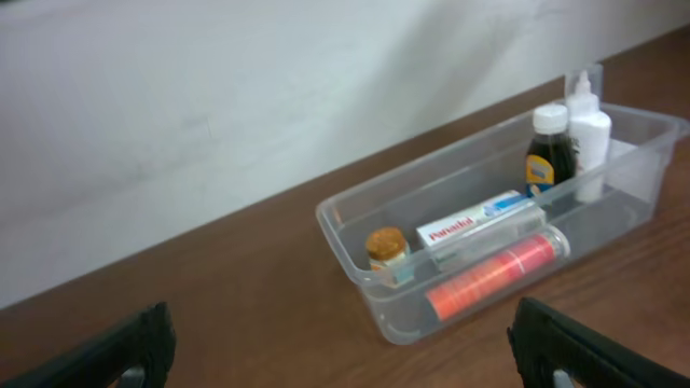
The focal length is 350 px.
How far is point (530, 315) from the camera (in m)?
0.086
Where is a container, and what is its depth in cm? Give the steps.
Position in the image: (472, 170)
Endpoints: (483, 131), (550, 272)
Apparent size = √((550 - 483)² + (272 - 131)²) = 156 px
Actual size ≈ 16.0 cm
Distance from the camera = focal length × actual size / apparent size = 350 × 16.0 / 156 = 35.9 cm
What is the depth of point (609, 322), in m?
0.271
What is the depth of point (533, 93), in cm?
68.5
